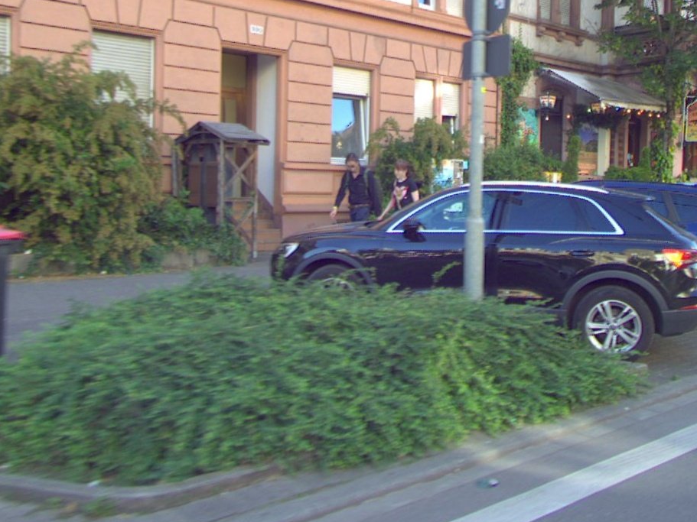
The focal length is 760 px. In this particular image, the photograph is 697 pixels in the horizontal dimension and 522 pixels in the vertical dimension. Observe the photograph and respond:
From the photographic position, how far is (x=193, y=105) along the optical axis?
509 inches

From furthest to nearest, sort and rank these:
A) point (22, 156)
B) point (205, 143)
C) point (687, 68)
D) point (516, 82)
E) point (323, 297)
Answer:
point (687, 68), point (516, 82), point (205, 143), point (22, 156), point (323, 297)

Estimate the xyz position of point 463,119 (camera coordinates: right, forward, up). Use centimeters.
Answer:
(267, 1751, 319)

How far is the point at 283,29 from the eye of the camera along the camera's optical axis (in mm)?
13947

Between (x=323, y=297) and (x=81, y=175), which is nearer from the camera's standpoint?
(x=323, y=297)

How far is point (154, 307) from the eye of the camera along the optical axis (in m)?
6.41

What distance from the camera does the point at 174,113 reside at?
1275 cm

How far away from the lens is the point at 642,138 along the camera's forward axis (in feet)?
73.9

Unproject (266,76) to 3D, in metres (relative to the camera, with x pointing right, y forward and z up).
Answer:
(-1.61, 14.69, 3.49)

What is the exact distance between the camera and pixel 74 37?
11.5 metres

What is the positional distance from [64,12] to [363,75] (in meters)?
6.30

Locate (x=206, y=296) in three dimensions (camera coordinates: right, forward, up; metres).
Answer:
(-1.18, 6.43, -0.28)

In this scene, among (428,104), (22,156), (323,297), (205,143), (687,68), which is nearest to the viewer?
(323,297)

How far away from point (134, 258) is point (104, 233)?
513 millimetres

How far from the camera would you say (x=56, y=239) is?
33.4 feet

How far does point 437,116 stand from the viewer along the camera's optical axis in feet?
55.5

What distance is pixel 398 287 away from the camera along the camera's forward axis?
21.7 feet

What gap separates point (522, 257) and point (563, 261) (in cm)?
37

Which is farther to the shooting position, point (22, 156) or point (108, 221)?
point (108, 221)

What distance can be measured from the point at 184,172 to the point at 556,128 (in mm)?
11271

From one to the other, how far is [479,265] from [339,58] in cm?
945

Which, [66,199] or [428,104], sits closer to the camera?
[66,199]

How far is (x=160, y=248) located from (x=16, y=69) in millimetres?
2992
